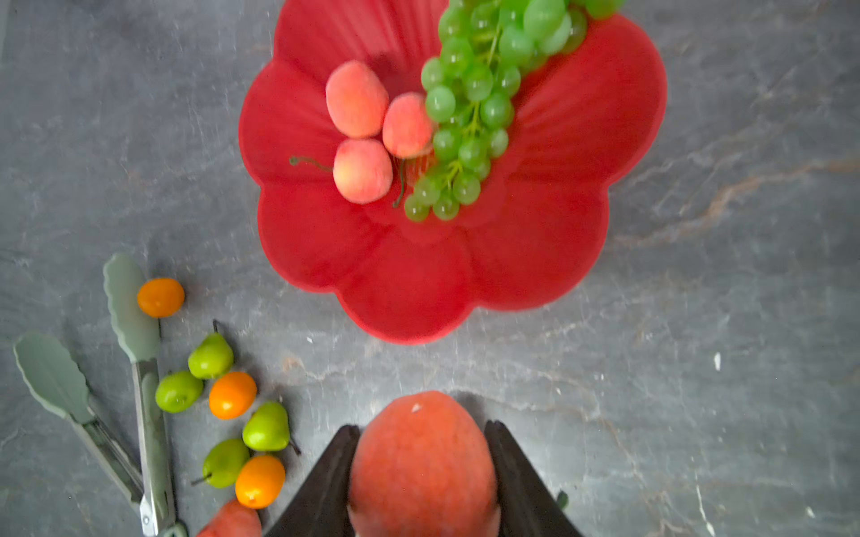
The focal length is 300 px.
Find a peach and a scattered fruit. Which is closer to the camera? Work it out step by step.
Peach: pixel (356, 95), depth ≈ 19.2 cm
Scattered fruit: pixel (231, 396), depth ≈ 23.3 cm
Comparison: 19.2 < 23.3
Closer to the camera: peach
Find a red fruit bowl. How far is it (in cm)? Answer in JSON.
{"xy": [407, 274], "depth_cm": 20.7}
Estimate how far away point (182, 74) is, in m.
0.302
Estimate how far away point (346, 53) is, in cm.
23.2
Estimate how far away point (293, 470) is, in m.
0.244
